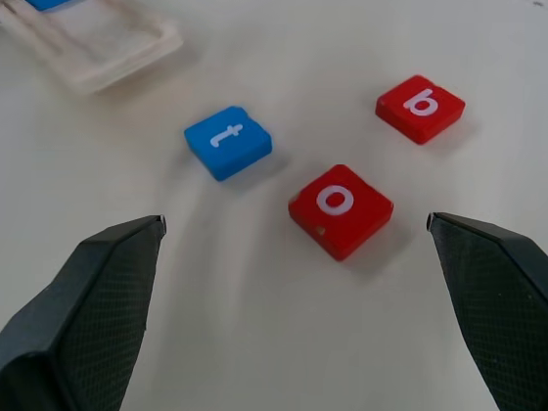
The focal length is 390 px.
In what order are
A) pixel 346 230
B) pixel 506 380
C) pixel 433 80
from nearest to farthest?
pixel 506 380 < pixel 346 230 < pixel 433 80

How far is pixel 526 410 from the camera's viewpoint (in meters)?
0.065

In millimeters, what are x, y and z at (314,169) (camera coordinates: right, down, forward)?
(19, -17, 180)

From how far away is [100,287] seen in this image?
6.6 cm

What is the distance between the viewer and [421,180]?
17.2 cm

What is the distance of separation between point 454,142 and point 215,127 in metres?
0.115

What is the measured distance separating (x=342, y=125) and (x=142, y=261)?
136 millimetres

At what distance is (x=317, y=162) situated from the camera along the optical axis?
0.182m

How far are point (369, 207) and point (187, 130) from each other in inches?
3.71

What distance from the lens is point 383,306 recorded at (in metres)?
0.141

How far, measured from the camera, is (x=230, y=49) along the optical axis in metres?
0.235

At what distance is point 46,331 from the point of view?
0.188 feet

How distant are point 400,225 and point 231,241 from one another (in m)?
0.071

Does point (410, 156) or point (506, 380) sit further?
point (410, 156)

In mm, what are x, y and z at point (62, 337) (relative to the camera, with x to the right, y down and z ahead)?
(-31, 19, 57)

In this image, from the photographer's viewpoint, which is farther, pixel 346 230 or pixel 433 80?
pixel 433 80

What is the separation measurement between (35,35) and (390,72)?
21.7 centimetres

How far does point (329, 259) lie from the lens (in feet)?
0.506

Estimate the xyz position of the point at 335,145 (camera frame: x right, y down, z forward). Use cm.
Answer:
(3.0, -2.9, 18.8)

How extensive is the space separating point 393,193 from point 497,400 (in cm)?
10.6

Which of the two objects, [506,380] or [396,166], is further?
[396,166]

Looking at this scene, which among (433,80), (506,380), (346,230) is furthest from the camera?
(433,80)

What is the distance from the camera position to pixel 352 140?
0.189 metres
